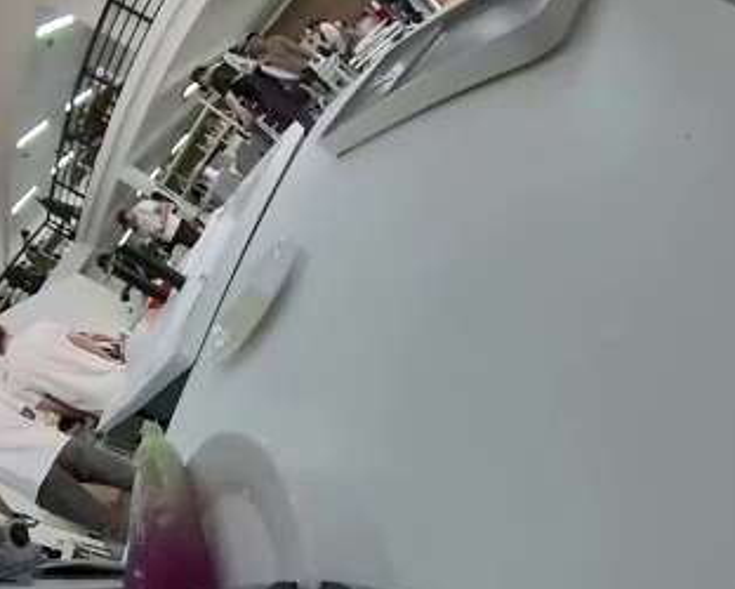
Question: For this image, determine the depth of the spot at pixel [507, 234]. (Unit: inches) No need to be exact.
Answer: 7 inches

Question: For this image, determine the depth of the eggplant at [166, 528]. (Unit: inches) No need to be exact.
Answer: 4 inches

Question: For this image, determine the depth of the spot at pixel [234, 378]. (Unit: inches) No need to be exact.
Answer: 12 inches

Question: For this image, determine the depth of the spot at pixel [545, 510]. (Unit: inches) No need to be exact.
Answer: 3 inches

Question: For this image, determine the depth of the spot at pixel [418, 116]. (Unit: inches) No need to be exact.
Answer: 14 inches

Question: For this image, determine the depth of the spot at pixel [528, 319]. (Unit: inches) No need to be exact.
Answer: 5 inches

